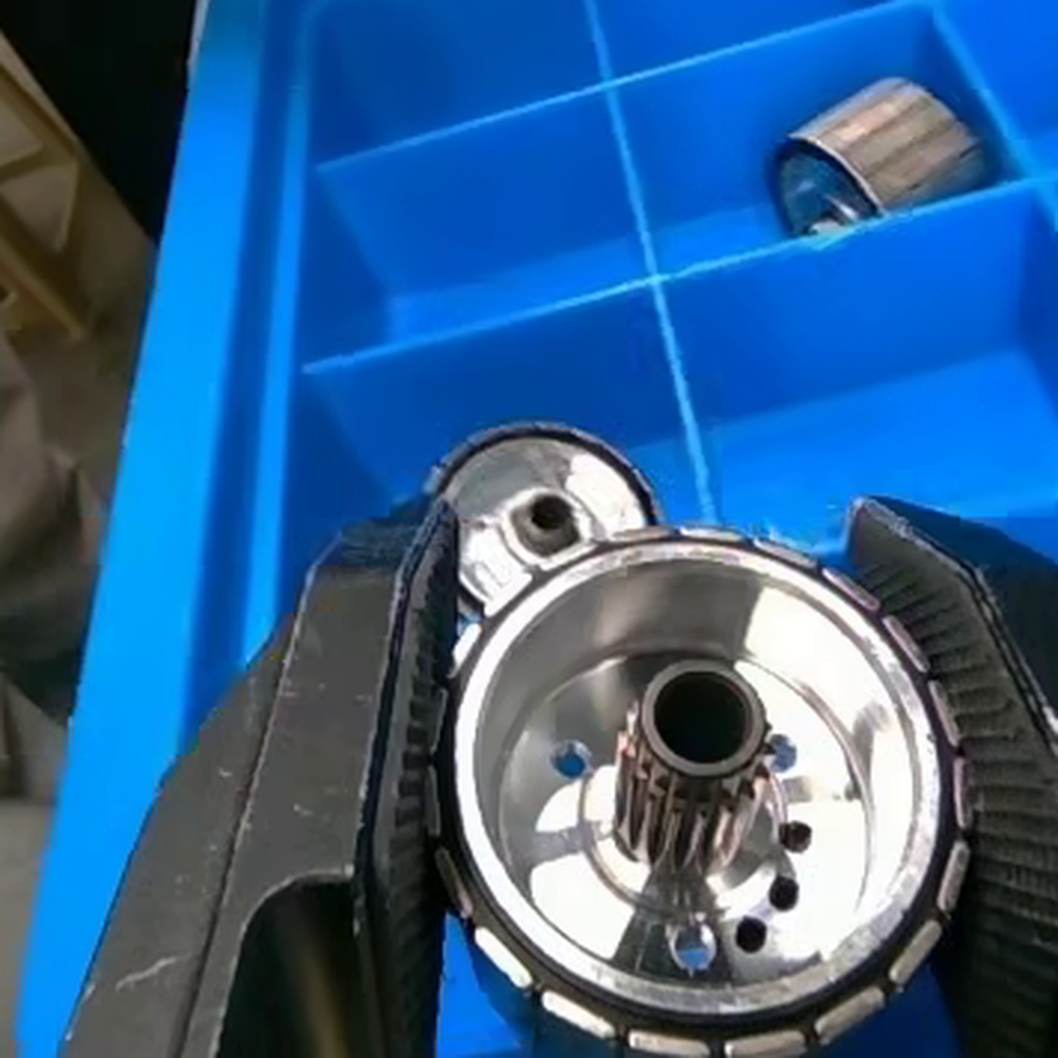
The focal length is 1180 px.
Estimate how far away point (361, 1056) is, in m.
0.06
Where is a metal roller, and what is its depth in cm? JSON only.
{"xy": [696, 824], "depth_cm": 7.3}
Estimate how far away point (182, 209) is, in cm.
18.3
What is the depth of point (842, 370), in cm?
18.5
